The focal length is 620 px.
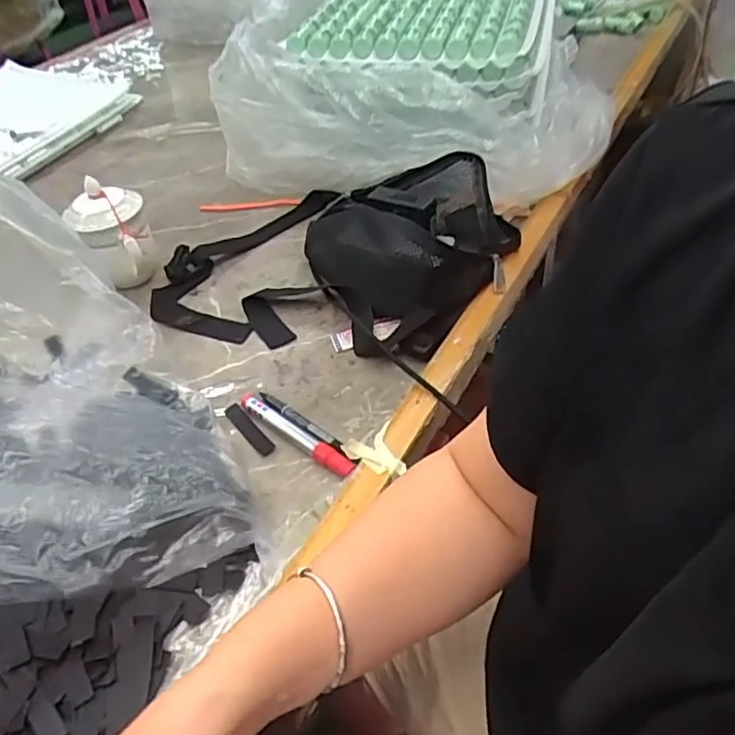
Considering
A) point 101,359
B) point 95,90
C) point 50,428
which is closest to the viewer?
point 50,428

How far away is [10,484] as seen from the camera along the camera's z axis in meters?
0.477

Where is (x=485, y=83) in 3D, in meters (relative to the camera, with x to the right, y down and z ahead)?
(0.141, -0.341, 0.741)

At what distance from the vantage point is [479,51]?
740 millimetres

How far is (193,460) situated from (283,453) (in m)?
0.081

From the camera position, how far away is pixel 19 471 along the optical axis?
0.486m

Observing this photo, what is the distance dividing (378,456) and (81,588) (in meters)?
0.233

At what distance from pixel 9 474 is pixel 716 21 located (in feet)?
6.173

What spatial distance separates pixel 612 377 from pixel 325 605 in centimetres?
19.1

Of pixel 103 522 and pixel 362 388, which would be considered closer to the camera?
pixel 103 522

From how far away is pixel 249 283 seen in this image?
727 millimetres

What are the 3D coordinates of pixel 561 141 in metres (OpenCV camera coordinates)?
(0.236, -0.276, 0.752)

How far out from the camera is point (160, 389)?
58.8 centimetres

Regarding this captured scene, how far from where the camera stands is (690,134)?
234 millimetres

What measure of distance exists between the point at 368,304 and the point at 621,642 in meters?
0.456

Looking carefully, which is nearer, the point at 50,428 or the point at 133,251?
the point at 50,428

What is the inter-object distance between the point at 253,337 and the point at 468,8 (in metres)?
0.552

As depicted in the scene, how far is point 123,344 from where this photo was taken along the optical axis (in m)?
0.602

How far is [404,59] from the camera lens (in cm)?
74.0

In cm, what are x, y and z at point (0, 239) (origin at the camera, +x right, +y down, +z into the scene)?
(-35.2, -12.3, 59.2)

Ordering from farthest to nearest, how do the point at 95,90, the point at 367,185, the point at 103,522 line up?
the point at 95,90
the point at 367,185
the point at 103,522

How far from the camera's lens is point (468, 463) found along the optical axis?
36.8 centimetres

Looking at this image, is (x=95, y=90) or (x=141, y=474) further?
(x=95, y=90)
